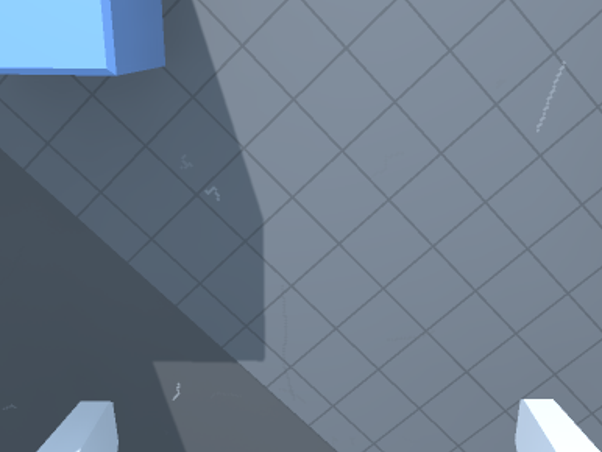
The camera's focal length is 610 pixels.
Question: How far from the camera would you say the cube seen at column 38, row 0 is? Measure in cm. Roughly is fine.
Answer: 8 centimeters

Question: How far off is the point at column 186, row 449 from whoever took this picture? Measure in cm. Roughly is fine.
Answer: 14 centimeters

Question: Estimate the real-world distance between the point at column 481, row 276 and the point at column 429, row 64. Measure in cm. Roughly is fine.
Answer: 4 centimeters

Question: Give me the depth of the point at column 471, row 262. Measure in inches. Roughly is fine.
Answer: 5 inches

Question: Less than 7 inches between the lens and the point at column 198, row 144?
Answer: yes

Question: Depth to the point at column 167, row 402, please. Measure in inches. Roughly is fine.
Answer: 5 inches

